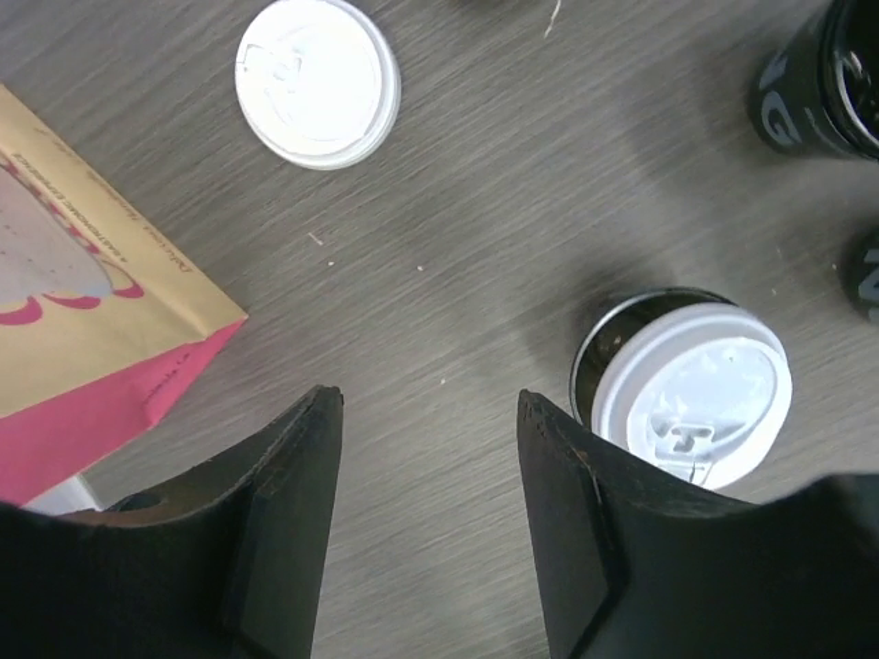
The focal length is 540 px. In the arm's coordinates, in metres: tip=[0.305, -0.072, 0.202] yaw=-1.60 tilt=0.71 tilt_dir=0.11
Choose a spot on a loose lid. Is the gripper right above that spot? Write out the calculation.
Loose lid: at (317, 83)
Going straight down, the gripper lands at: (465, 309)
Offset right in the image ≈ -0.079 m
Offset up in the image ≈ 0.125 m
Image right, in the arm's axes = (cos(yaw), sin(yaw)) = (cos(-1.60), sin(-1.60)) = (-0.029, -1.000)
Image up, in the arm's axes = (-sin(yaw), cos(yaw)) = (1.000, -0.029)
Move = offset right · image right + offset up · image up = -0.079 · (-0.029, -1.000) + 0.125 · (1.000, -0.029) = (0.127, 0.075) m
Target = tip + move = (0.305, -0.072) + (0.127, 0.075) = (0.432, 0.003) m
Distance to move = √(0.127² + 0.075²) = 0.147 m
Lined up (within 0.02 m)? 0.147 ≥ 0.02, so no
